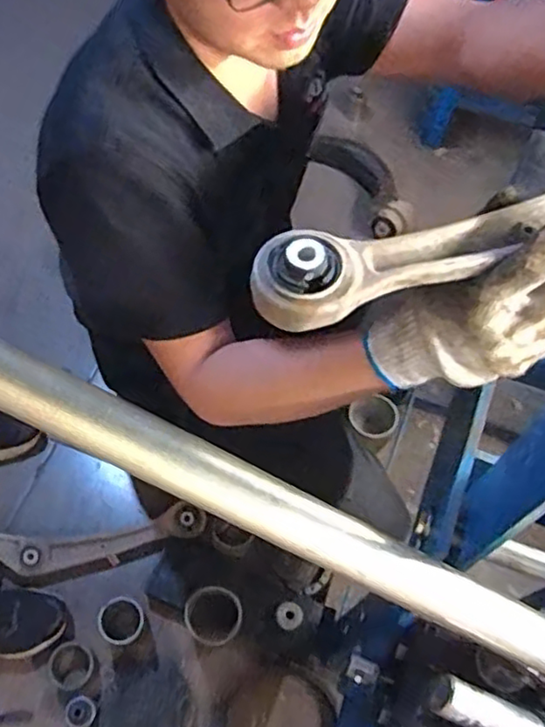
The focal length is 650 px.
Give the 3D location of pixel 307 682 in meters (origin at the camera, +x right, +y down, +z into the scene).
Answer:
(0.052, 0.471, 0.931)

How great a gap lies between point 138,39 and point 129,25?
16mm

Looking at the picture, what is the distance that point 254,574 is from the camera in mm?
1017

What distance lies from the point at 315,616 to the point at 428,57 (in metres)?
0.753

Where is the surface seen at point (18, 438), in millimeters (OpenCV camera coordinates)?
(-448, 132, 1108)

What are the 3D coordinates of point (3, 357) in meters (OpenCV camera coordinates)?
(-0.130, -0.003, 0.307)

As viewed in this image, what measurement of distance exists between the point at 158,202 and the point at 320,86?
0.892ft

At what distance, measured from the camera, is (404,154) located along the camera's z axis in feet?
5.147

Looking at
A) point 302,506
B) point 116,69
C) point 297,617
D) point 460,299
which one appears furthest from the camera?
point 297,617

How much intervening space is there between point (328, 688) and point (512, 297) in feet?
2.323

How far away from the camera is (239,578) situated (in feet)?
3.317

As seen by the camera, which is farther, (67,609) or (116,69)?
(67,609)

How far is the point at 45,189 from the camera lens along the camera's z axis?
62.0 centimetres

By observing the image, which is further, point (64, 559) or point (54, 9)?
point (54, 9)

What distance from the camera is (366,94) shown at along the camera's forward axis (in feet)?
5.054

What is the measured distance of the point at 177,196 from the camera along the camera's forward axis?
59.8 centimetres

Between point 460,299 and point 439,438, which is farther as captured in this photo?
point 439,438

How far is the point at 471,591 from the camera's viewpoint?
1.196 ft

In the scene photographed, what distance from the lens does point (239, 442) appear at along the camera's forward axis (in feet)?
3.697

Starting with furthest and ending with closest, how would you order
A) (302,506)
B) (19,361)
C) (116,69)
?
1. (116,69)
2. (302,506)
3. (19,361)

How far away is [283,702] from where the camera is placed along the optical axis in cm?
96.0

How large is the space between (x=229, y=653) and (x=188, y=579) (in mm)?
131

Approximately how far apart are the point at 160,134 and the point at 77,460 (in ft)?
2.330
